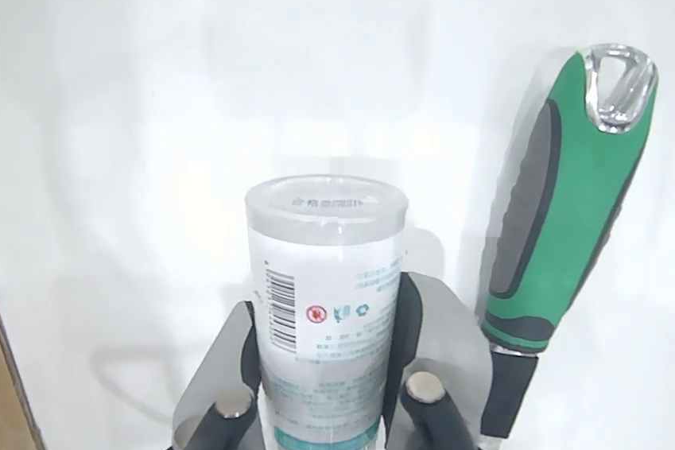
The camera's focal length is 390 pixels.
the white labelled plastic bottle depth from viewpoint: 8.4 centimeters
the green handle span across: 2.7 centimeters
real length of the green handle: 8.8 centimeters
